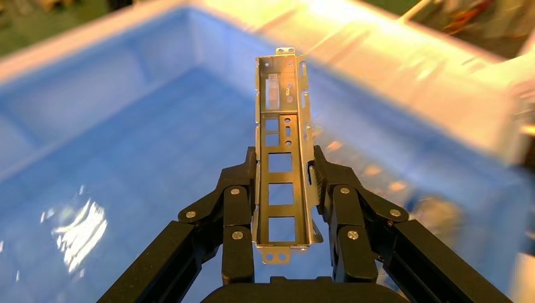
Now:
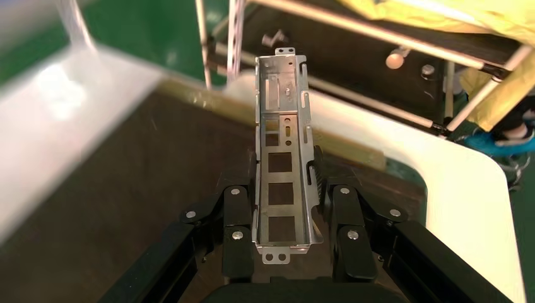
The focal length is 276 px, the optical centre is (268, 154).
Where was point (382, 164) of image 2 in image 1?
out of view
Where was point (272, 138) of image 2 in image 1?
moved
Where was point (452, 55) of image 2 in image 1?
out of view
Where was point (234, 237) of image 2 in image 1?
on the gripper
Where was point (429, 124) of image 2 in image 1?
out of view
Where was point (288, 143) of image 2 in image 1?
moved
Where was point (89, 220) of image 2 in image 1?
out of view
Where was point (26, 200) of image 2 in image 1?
out of view
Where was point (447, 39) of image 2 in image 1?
out of view
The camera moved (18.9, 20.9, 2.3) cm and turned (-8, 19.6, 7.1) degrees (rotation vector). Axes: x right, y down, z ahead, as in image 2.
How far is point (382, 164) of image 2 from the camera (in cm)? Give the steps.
Match in image 1: out of view, so can't triangulate
Depth by eye ≈ 52.7 cm
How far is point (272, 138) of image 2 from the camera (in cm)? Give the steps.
Match in image 1: it moved, so can't triangulate
Depth by eye ≈ 17.7 cm
